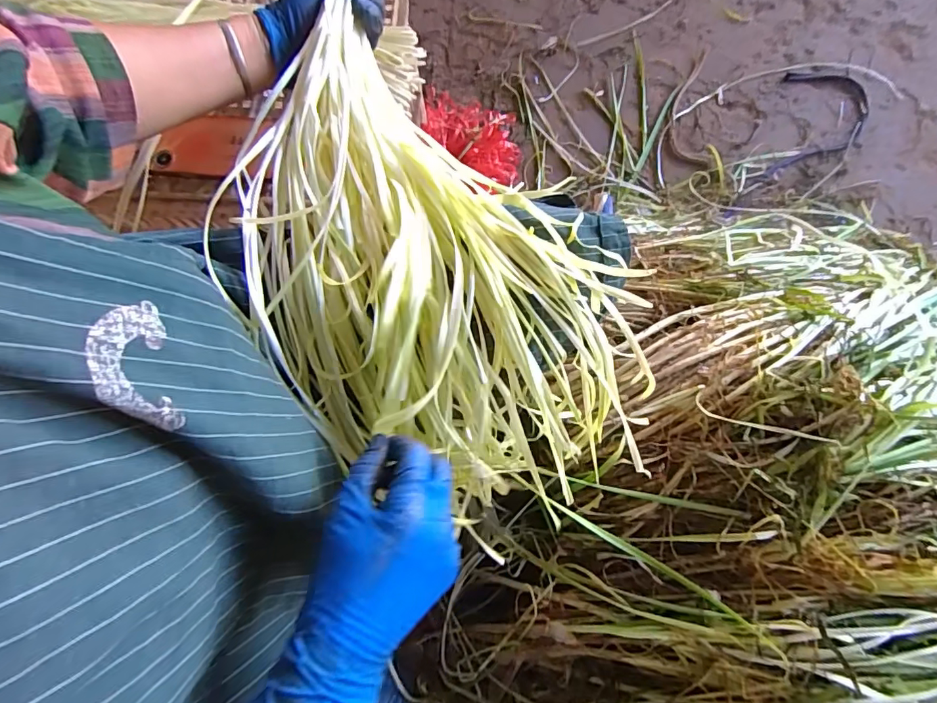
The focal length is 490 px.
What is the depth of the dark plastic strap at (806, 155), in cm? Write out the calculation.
Endpoints: (858, 81), (765, 179)
Actual size ≈ 23.8 cm
Size in the image = √((858 − 765)² + (179 − 81)²) = 135 px
Depth = focal length × actual size ÷ size in the image = 490 × 23.8 ÷ 135 = 86.4 cm
